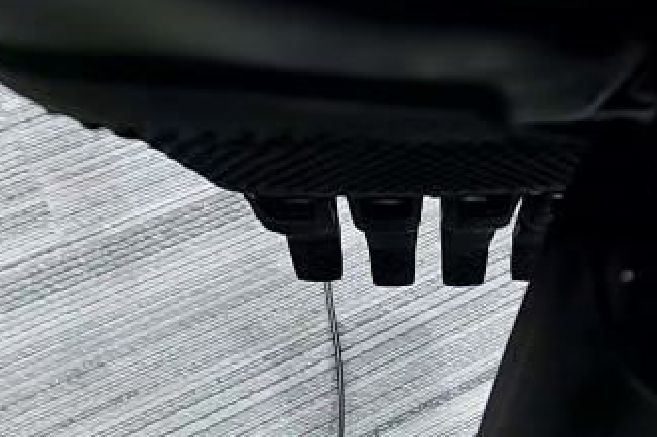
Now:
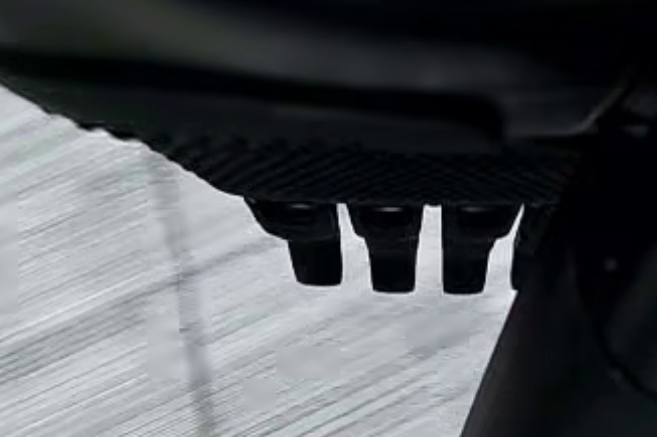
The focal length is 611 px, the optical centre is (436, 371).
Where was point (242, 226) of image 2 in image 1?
hidden
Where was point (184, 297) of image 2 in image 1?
hidden
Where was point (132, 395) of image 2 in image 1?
[238, 282]
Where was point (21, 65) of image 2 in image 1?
on the gripper
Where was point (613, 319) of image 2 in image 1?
on the gripper
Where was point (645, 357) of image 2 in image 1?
on the gripper
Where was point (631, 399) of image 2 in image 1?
on the gripper
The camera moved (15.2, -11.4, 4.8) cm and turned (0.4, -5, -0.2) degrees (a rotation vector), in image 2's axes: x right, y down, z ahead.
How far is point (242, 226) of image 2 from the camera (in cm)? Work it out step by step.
In image 1: hidden, so can't triangulate
Estimated depth ≈ 63.8 cm
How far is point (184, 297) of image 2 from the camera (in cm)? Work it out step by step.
In image 1: hidden, so can't triangulate
Estimated depth ≈ 62.6 cm
